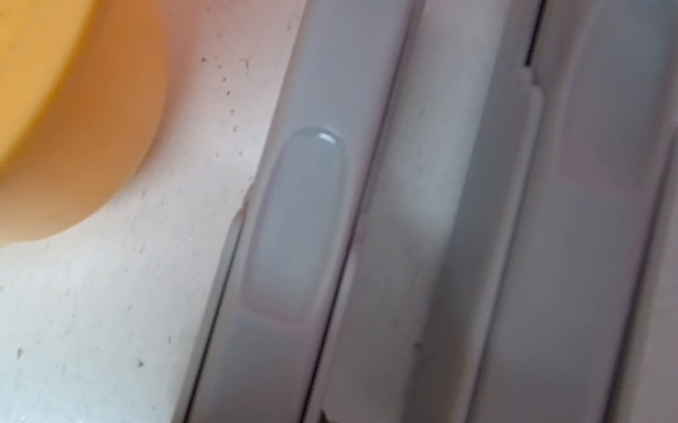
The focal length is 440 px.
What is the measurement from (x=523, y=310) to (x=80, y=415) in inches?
4.19

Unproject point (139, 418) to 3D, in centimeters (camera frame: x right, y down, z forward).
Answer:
(-5.2, 5.1, 10.6)

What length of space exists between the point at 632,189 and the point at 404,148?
0.154 ft

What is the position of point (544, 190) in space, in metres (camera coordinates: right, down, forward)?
(0.034, -0.004, 0.087)

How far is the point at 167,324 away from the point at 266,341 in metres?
0.044

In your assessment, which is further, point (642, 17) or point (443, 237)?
point (443, 237)

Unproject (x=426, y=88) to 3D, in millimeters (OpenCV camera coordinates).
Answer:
(21, -30, 122)

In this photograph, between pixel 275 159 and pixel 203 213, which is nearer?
pixel 275 159

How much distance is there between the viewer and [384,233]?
0.383ft

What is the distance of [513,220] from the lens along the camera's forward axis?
0.290 ft

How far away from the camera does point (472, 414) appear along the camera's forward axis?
8.3 cm

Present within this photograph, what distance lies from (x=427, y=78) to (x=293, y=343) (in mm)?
76

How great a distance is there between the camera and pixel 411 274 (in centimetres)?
11.6

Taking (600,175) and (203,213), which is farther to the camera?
(203,213)

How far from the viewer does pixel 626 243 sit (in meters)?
0.087

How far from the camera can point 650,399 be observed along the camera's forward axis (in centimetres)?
11.7

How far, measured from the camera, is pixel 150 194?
0.373 ft

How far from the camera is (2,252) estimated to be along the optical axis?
0.354 feet

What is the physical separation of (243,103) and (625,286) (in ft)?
0.291

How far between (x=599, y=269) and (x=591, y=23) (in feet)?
0.134

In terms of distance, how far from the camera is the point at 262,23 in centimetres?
12.1
